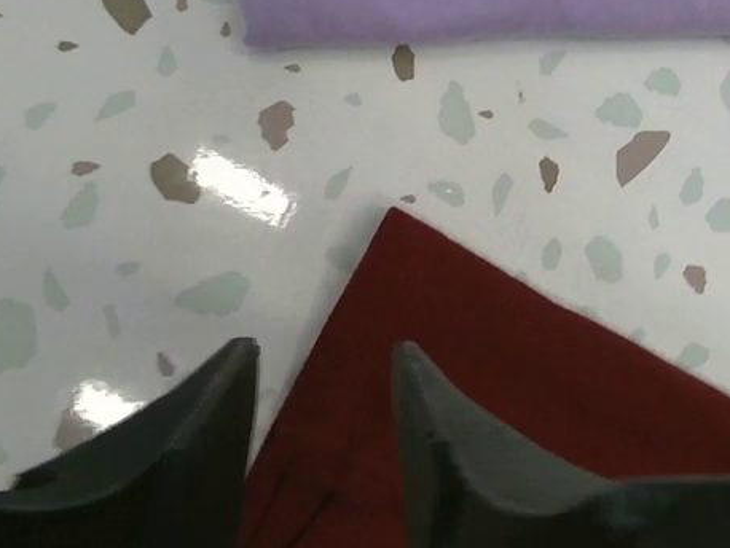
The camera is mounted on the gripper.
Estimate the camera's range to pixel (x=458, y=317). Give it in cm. 21.5 centimetres.
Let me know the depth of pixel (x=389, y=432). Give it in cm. 21.2 centimetres.
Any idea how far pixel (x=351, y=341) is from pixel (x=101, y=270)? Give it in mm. 86 millimetres.
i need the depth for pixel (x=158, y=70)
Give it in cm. 20.7 centimetres.
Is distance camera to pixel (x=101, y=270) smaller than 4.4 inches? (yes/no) No.
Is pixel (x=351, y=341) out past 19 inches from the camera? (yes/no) No.
